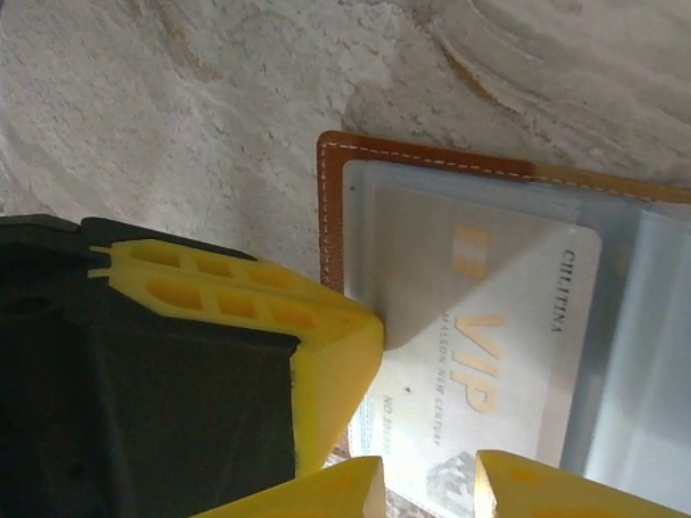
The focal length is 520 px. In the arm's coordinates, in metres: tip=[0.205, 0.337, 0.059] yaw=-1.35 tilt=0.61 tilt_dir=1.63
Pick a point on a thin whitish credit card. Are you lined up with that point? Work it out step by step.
Thin whitish credit card: at (480, 290)
Where the gripper would land if it went straight down: (511, 392)
Error right in the picture ≈ -0.009 m
Error up in the picture ≈ 0.024 m
Picture right, in the arm's axes = (cos(yaw), sin(yaw)) = (cos(-1.35), sin(-1.35)) = (0.219, -0.976)
Picture up, in the arm's axes = (-sin(yaw), cos(yaw)) = (0.976, 0.219)
Move = error right × picture right + error up × picture up = -0.009 × (0.219, -0.976) + 0.024 × (0.976, 0.219) = (0.021, 0.014) m
Target = tip + move = (0.205, 0.337) + (0.021, 0.014) = (0.226, 0.351) m
Length of the move = √(0.021² + 0.014²) = 0.025 m
Lined up (within 0.02 m)? 0.025 ≥ 0.02, so no
